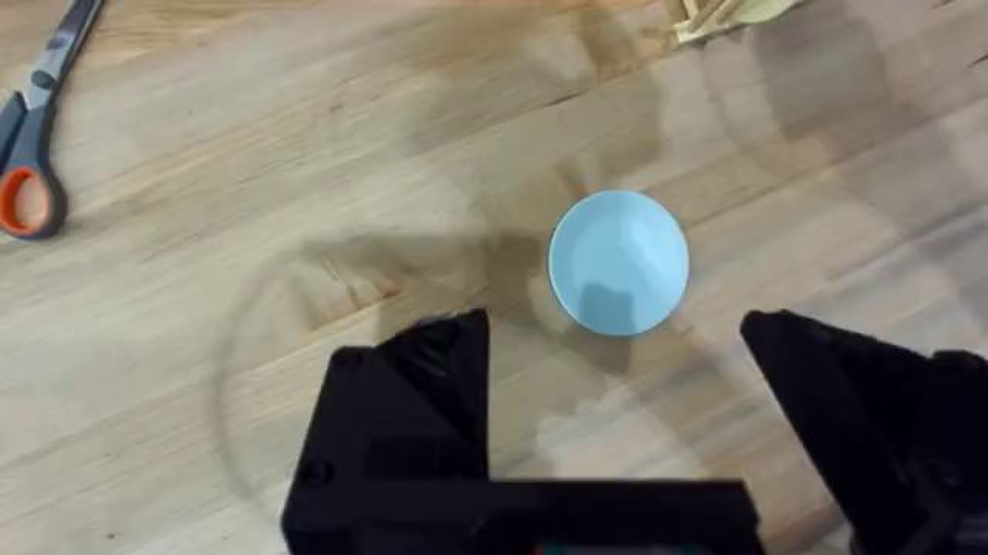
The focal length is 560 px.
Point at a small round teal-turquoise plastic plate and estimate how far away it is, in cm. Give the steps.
Location: (619, 252)
Edge pixels: (619, 191), (619, 335)
Apparent size = 335 - 191 = 144 px
Real size ~ 11.3 cm
Distance = focal length * real size / apparent size = 560 * 11.3 / 144 = 43.9 cm
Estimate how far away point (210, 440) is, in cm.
39.8
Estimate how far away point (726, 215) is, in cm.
46.4
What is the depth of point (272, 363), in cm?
40.6
